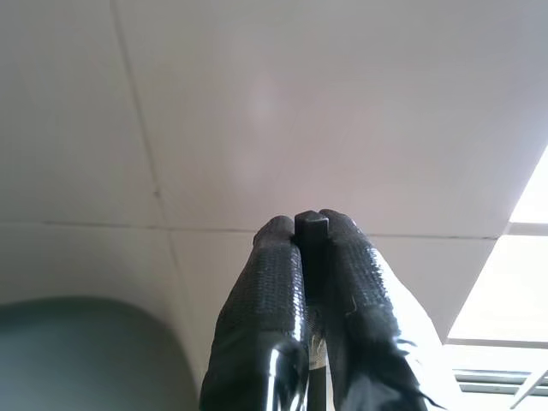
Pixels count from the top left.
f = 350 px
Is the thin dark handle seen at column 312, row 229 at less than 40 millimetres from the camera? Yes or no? no
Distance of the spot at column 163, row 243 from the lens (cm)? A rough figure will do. 30 centimetres
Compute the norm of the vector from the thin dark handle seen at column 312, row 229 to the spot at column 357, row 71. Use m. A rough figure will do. 0.16 metres
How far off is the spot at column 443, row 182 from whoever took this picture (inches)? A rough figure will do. 10 inches
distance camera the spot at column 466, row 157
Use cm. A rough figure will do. 24 centimetres
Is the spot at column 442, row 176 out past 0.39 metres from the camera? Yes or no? no
